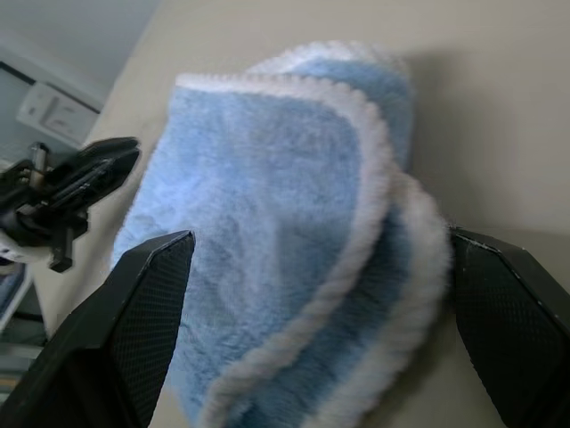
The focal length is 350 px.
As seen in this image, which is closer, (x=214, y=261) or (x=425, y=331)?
(x=425, y=331)

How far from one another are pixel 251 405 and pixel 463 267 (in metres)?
0.063

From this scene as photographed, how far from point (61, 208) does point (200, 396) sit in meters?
0.203

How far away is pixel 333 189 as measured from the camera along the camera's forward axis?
93 mm

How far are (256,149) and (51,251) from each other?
0.201 metres

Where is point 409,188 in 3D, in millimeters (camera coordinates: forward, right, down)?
(86, 32, -6)

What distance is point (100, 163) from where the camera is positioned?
239 millimetres

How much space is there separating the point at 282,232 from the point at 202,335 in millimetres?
41

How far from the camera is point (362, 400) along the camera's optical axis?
0.084 metres

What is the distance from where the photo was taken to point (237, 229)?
11.9cm

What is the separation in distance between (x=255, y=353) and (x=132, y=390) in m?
0.034

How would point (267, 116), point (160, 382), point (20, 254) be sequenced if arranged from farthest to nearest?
point (20, 254), point (267, 116), point (160, 382)

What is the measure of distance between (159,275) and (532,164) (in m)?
0.093

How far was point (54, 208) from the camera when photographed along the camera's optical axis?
0.789 feet

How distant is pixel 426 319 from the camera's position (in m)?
0.082

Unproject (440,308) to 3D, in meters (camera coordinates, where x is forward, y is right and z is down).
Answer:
(0.086, 0.040, 0.024)

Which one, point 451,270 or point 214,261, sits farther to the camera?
point 214,261

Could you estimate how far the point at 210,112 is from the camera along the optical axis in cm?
14.3

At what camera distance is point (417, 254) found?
8.3 cm

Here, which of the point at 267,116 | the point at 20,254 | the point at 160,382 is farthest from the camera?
the point at 20,254

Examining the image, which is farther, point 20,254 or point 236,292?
point 20,254

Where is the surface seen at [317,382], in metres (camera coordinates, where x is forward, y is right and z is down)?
(0.089, 0.010, 0.043)

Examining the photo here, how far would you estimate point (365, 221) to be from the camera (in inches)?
3.32
